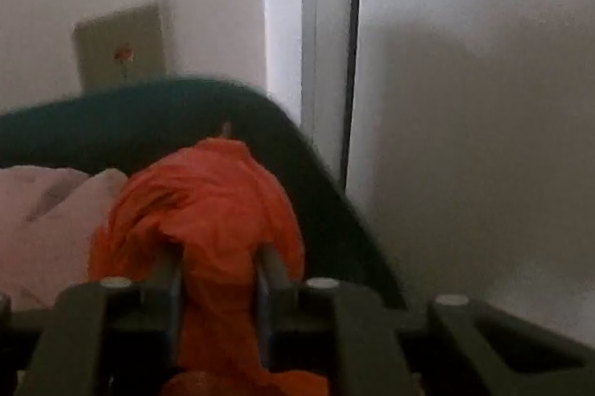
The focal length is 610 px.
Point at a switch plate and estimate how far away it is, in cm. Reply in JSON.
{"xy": [120, 47], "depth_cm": 58.2}
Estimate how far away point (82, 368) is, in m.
0.073
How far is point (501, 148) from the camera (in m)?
0.450
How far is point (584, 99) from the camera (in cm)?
35.9
